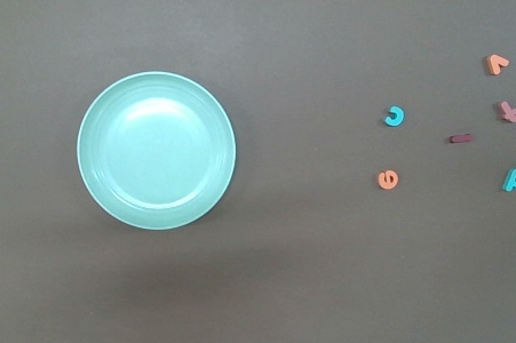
Before I do anything, I need to know how wide the green plate at x=155, y=137 is.
A. 0.118 m
B. 0.196 m
B. 0.196 m
